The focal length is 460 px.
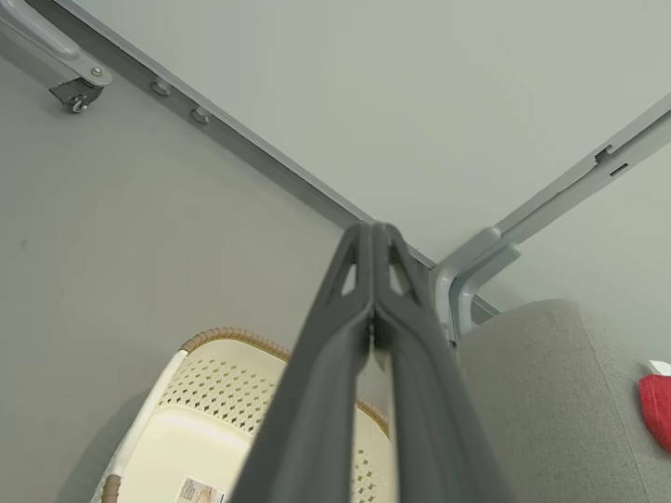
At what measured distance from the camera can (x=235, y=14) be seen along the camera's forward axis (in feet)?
2.313

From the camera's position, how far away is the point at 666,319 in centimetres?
101.9

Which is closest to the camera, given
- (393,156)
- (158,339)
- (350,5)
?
(158,339)

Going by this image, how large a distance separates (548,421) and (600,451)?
0.069 m

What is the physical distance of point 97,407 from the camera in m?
0.517

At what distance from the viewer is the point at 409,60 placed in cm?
71.8

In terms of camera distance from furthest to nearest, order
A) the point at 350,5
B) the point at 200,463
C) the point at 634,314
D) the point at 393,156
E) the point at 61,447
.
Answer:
the point at 634,314, the point at 393,156, the point at 350,5, the point at 200,463, the point at 61,447

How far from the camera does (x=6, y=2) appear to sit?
0.609 metres

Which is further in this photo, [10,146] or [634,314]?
[634,314]

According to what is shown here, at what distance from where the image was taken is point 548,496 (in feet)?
1.729

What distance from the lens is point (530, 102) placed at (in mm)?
739

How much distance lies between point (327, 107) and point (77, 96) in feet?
1.281

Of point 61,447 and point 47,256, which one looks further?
point 47,256

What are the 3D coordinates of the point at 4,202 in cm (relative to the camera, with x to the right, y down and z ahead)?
(-41.1, -6.1, 57.0)

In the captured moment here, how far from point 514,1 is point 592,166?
34.5 cm

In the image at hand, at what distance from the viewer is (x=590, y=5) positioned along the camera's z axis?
0.627 meters

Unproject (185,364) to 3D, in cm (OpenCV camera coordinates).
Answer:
(-15.4, 11.5, 48.7)

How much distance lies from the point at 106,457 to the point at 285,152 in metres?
0.566

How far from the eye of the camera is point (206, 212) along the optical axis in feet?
2.517

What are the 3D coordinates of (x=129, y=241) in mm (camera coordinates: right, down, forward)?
(-288, -15, 650)

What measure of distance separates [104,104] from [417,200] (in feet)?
1.931

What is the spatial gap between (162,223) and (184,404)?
0.928 ft

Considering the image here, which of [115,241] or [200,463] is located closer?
[200,463]
